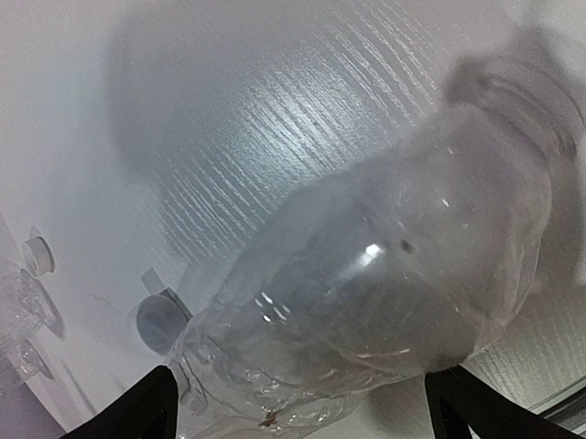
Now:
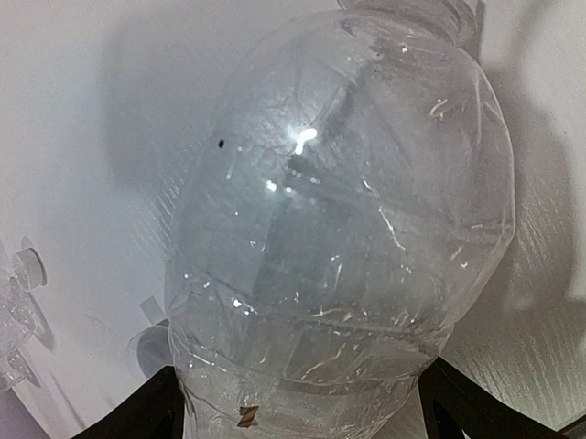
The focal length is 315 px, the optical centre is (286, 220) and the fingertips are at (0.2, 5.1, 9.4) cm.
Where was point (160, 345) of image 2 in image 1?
[160, 316]
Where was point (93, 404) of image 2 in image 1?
[104, 390]
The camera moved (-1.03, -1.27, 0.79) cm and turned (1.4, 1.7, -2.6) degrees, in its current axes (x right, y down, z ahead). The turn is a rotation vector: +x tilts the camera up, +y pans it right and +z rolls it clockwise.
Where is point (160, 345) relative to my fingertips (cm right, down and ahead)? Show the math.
In image 1: (160, 316)
Lens distortion: too large to triangulate
Estimated depth ≈ 13.5 cm
Right of the camera ≈ -6.0 cm
Down from the camera ≈ 6.0 cm
Offset = (right, down, depth) - fingertips = (-6.0, 6.0, 13.5) - (0.2, 5.1, 9.4) = (-6.2, 0.9, 4.1) cm
Between the fingers? no
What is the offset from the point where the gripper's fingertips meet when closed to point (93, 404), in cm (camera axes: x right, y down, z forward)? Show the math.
In image 1: (104, 390)
Lens distortion: too large to triangulate
Estimated depth ≈ 22.6 cm
Right of the camera ≈ -18.4 cm
Down from the camera ≈ 17.6 cm
Offset = (right, down, depth) - fingertips = (-18.4, 17.6, 22.6) - (0.2, 5.1, 9.4) = (-18.6, 12.5, 13.2) cm
Between the fingers? no
